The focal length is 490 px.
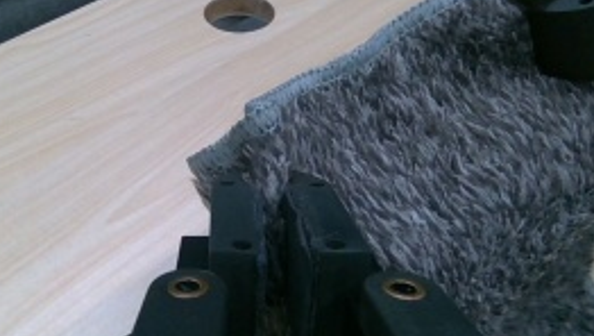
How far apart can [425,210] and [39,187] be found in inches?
7.90

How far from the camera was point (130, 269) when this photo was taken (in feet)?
0.688

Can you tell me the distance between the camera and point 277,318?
0.097 m

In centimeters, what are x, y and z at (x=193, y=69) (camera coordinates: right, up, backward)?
(-6.5, 6.2, -30.7)

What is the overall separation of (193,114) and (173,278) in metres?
0.217

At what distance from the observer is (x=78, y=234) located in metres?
0.218

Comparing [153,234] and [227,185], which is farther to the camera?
[153,234]

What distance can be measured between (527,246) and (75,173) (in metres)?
0.207

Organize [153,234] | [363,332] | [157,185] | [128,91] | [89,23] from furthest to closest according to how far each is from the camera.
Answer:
[89,23], [128,91], [157,185], [153,234], [363,332]

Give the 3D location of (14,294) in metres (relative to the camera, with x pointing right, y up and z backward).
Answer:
(-0.121, -0.054, -0.195)

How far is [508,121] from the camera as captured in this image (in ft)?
0.395

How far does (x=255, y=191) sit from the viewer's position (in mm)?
98

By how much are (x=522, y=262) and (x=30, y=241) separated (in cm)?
19.9

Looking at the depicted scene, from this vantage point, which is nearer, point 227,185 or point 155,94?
point 227,185

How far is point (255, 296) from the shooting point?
7.9 centimetres

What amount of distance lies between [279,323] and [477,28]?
0.267 feet

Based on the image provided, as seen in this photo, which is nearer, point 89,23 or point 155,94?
point 155,94

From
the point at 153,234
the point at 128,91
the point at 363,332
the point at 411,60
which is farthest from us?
the point at 128,91

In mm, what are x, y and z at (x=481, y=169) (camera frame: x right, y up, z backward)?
(40, 0, -114)

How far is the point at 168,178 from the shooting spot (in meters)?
0.247

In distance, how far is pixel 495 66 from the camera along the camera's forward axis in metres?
0.126

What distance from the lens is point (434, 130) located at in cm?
11.8
